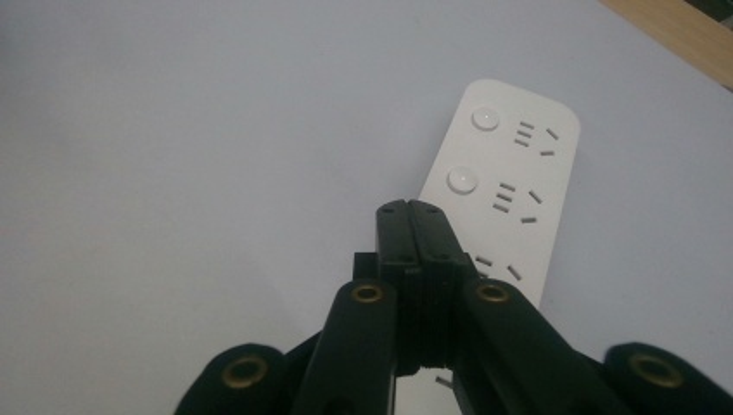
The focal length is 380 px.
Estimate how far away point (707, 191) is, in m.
0.23
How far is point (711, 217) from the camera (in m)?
0.22
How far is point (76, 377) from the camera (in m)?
0.17
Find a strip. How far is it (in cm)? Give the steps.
Location: (509, 173)
Edges: (433, 165), (561, 208)
Size in pixels = sqrt((561 - 433)^2 + (208 - 165)^2) = 135 px
True size ≈ 6.5 cm
Depth = focal length * true size / size in pixels = 380 * 6.5 / 135 = 18.3 cm
